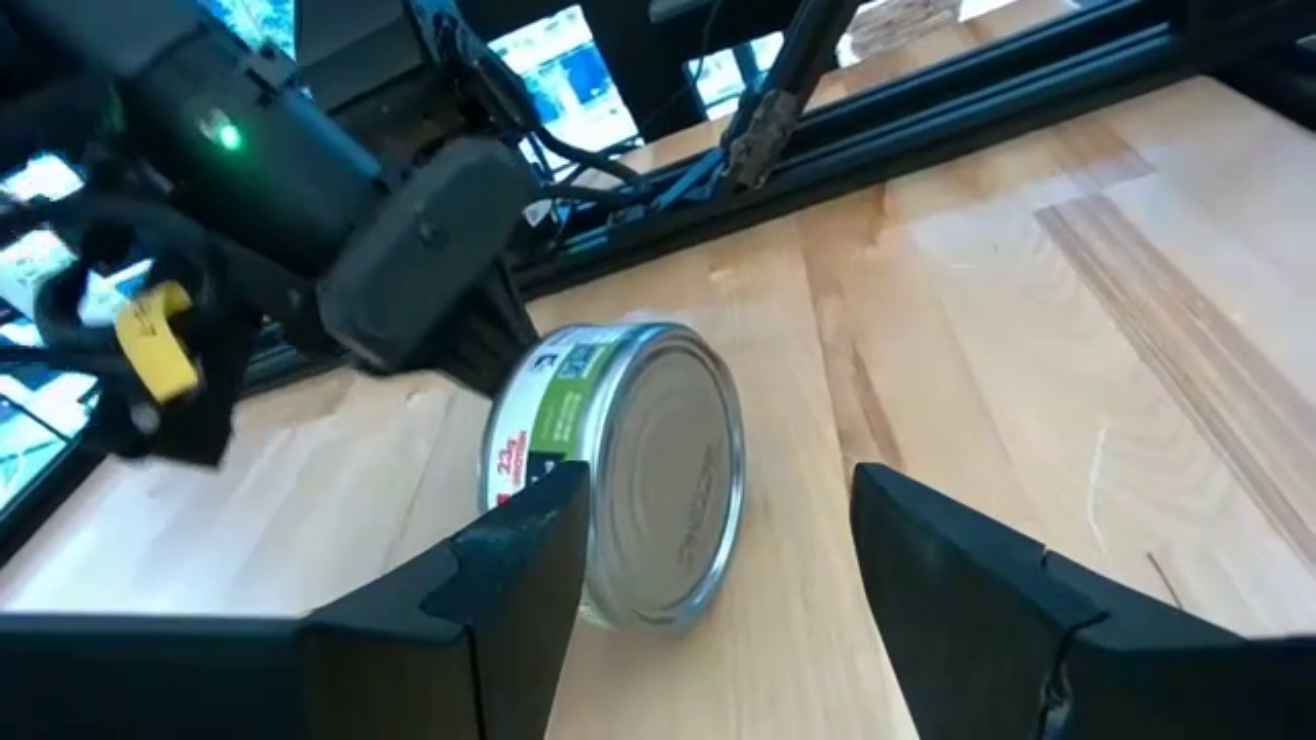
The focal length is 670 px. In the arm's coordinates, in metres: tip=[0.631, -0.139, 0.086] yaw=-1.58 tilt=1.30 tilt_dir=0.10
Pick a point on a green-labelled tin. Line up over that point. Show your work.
Green-labelled tin: at (626, 494)
Spot straight below the gripper: (849, 726)
Gap right in the image ≈ -0.032 m
Gap up in the image ≈ 0.034 m
Image right, in the arm's axes = (cos(yaw), sin(yaw)) = (cos(-1.58), sin(-1.58)) = (-0.009, -1.000)
Image up, in the arm's axes = (-sin(yaw), cos(yaw)) = (1.000, -0.009)
Move = gap right * image right + gap up * image up = -0.032 * (-0.009, -1.000) + 0.034 * (1.000, -0.009) = (0.034, 0.032) m
Goal = tip + move = (0.631, -0.139) + (0.034, 0.032) = (0.665, -0.107) m
Distance to move = sqrt(0.034^2 + 0.032^2) = 0.047 m
Lined up before moving (within 0.02 m)? 0.047 >= 0.02, so no
